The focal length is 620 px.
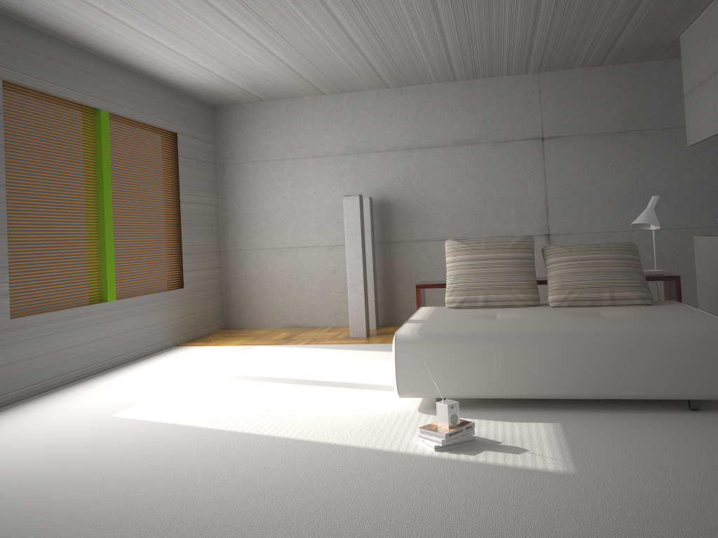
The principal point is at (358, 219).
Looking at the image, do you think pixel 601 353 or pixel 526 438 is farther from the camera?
pixel 601 353

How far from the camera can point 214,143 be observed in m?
8.75

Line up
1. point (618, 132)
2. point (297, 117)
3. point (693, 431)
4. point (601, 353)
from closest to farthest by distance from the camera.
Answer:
1. point (693, 431)
2. point (601, 353)
3. point (618, 132)
4. point (297, 117)

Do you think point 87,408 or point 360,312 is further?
point 360,312

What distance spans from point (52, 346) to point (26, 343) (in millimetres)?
317

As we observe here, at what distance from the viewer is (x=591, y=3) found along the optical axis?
5.50 metres

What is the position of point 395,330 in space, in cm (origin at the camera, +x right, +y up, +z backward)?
(46, -138, -773)

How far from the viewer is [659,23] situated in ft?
20.1

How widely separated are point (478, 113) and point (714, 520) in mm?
6118

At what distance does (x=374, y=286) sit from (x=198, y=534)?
18.0ft

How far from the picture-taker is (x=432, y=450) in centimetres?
335

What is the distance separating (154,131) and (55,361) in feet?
9.88

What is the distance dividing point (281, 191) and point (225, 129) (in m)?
1.22

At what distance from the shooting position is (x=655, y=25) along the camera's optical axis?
6.20 meters

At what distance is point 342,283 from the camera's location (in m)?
8.34

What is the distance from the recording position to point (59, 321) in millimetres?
5484

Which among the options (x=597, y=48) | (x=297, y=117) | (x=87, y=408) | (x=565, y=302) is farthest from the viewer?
(x=297, y=117)

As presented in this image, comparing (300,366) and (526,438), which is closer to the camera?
(526,438)

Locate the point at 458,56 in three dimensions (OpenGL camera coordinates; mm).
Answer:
(1116, 1823, -6924)

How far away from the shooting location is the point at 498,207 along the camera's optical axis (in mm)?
7910

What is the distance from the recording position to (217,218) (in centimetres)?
870

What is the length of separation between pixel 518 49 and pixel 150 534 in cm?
588

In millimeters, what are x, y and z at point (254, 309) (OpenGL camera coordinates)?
(-1455, -1248, -8601)
